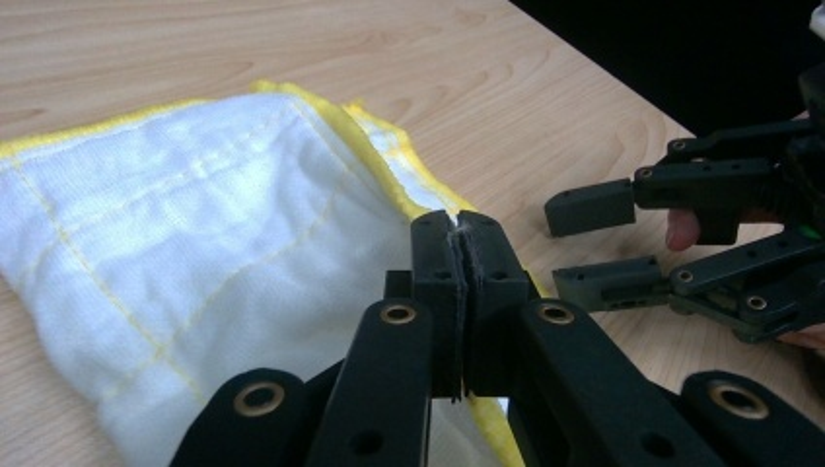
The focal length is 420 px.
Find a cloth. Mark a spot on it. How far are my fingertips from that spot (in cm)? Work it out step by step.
Where the fingertips would meet: at (448, 261), depth ≈ 11.4 cm
Cloth: at (193, 224), depth ≈ 15.8 cm
Forward = object depth - fingertip depth = 15.8 - 11.4 = 4.4 cm
Right of the fingertips ≈ -9.2 cm
Down from the fingertips ≈ -1.1 cm
Straight-line distance = sqrt(forward^2 + right^2 + down^2) = sqrt(4.4^2 + (-9.2)^2 + (-1.1)^2) = 10.3 cm
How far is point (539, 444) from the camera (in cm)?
6.7
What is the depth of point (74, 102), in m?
0.183
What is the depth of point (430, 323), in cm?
7.0
